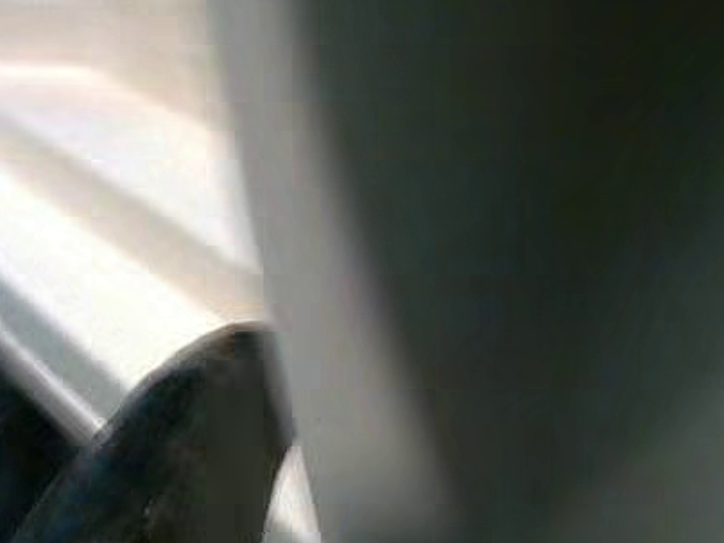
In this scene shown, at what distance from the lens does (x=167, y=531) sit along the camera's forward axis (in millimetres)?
66

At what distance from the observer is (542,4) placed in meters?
0.06

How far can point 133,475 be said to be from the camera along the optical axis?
0.07 meters

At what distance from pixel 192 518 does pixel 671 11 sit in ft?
0.20

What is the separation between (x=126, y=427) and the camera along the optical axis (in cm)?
7.2

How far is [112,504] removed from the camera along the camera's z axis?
64 millimetres

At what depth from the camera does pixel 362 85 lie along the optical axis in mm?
69

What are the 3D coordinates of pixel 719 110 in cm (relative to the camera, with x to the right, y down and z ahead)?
(3.3, -1.5, 6.3)

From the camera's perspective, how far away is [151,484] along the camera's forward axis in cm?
6.7

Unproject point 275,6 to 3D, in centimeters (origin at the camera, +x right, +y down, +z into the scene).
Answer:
(-0.8, -2.6, 7.0)

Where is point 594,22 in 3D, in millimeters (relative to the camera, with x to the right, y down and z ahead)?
(20, -21, 59)

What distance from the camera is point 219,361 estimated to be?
0.265 feet

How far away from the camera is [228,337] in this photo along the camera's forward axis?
3.36 inches
